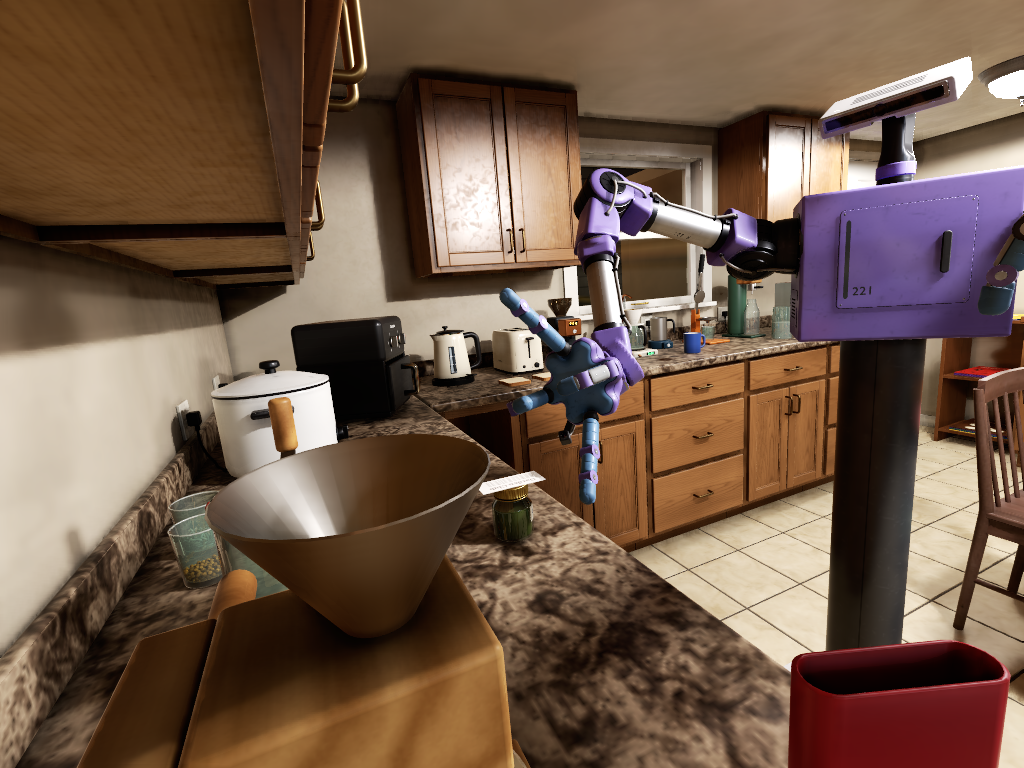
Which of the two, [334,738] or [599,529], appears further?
[599,529]

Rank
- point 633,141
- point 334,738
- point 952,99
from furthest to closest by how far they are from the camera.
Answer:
1. point 633,141
2. point 952,99
3. point 334,738

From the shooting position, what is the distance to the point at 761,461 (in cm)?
241.0

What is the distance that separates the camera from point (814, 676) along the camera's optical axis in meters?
0.272

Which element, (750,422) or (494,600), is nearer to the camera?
(494,600)

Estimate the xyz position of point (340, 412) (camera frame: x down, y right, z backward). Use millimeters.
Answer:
(88, -530, -1463)

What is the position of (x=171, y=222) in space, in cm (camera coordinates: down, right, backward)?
(-20.9, -44.0, -61.2)

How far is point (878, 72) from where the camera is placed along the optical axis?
2.172 metres

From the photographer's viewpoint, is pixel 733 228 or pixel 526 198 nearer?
pixel 733 228

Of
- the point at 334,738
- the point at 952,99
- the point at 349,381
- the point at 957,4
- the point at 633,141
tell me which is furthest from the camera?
the point at 633,141

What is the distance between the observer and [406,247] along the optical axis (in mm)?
2155

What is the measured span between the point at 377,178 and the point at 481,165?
1.587ft

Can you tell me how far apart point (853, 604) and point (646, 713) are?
1.036 meters

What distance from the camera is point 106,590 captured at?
582 mm

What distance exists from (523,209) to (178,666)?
201.7cm

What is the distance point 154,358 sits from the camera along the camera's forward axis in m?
0.978

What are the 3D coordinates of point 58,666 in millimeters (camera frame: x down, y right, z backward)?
(277, -444, -464)

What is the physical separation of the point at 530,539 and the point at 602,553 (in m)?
0.107

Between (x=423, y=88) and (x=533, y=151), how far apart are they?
0.496 meters

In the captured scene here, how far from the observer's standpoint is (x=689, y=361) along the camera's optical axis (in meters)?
2.093

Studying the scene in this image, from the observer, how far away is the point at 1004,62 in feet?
7.096

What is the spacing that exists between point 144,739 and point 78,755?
367 millimetres

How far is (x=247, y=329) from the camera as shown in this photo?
6.375ft
